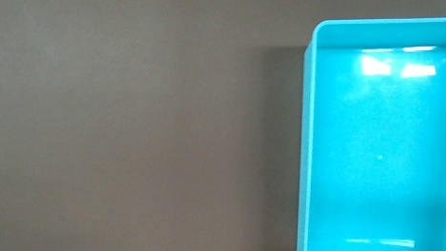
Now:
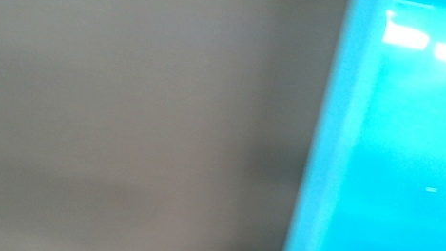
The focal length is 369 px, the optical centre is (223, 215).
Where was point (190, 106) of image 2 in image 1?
[222, 132]
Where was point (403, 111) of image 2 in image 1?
[348, 112]
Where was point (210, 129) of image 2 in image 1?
[236, 144]
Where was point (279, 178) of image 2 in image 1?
[282, 166]
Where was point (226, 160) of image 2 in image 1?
[249, 160]
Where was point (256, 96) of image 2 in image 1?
[259, 120]
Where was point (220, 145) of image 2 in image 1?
[243, 152]
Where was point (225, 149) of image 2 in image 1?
[247, 154]
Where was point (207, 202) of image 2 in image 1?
[241, 189]
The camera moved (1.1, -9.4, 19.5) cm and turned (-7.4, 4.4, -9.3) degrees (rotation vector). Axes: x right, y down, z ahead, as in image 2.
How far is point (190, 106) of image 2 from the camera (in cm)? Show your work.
In image 1: (222, 132)
Lens distortion: small
Without the rotation = (222, 132) rotated by (7.4, -4.4, 9.3) degrees = (211, 79)
Shift in y = 79 - 106 = -27 px
Pixels from centre = 79 - 215 = -136 px
Depth = (focal length · move down - pixels from centre · move ahead) / shift = (369 · (-9.4) - (-136) · 19.5) / (-27) = (-3468.6 - (-2652)) / (-27) = -816.6 / (-27) = 30.2 cm
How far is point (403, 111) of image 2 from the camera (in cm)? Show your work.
In image 1: (348, 112)
Lens distortion: small
Without the rotation = (348, 112) rotated by (7.4, -4.4, 9.3) degrees = (341, 82)
Shift in x = 341 - 403 = -62 px
Pixels from centre = 341 - 223 = 118 px
Depth = (focal length · move right - pixels from centre · move ahead) / shift = (369 · 1.1 - 118 · 19.5) / (-62) = (405.9 - 2301) / (-62) = -1895.1 / (-62) = 30.6 cm
